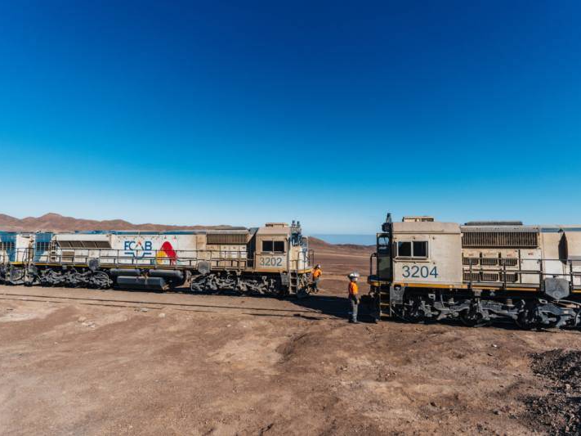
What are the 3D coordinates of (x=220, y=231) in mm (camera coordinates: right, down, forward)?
(-4345, 836, 21341)

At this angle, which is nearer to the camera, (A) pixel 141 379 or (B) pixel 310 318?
(A) pixel 141 379

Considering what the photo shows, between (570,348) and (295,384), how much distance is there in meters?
7.93

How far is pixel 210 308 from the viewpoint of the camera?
16423 mm

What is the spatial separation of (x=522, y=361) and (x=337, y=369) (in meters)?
4.96

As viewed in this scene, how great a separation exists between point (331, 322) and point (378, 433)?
26.1 feet

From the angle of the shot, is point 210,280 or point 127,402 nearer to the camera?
point 127,402

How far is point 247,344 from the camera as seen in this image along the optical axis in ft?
35.4

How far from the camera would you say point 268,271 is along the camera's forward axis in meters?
19.6

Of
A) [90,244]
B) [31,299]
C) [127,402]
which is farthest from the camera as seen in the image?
[90,244]

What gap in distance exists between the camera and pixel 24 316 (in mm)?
14482

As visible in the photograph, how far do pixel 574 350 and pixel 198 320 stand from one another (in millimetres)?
12259

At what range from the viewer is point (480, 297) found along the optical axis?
12357mm

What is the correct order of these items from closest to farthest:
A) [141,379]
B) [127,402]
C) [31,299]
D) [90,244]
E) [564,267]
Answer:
[127,402], [141,379], [564,267], [31,299], [90,244]

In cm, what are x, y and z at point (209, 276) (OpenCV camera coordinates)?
(-488, 353, 2081)

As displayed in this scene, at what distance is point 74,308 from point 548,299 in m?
19.0

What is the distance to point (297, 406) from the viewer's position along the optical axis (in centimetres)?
642

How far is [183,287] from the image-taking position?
2421 centimetres

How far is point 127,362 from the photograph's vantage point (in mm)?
9015

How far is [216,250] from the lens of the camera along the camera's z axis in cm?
2097

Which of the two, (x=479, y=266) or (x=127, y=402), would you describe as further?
(x=479, y=266)

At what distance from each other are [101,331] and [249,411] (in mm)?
8480

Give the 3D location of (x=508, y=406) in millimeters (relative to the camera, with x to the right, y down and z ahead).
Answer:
(4056, 3499, 6320)
